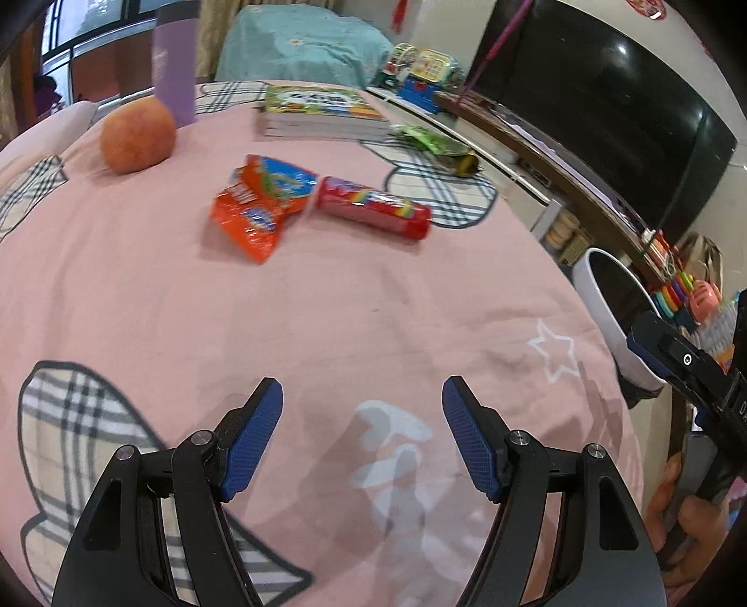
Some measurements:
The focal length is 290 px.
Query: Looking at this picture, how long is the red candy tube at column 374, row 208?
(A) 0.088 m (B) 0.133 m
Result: (A) 0.088 m
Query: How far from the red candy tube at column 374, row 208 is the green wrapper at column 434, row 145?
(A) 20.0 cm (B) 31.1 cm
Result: (A) 20.0 cm
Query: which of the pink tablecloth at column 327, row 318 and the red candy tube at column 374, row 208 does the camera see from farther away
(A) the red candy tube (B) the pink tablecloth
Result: (A) the red candy tube
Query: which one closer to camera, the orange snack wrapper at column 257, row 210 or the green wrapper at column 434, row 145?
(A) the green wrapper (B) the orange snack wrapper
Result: (B) the orange snack wrapper
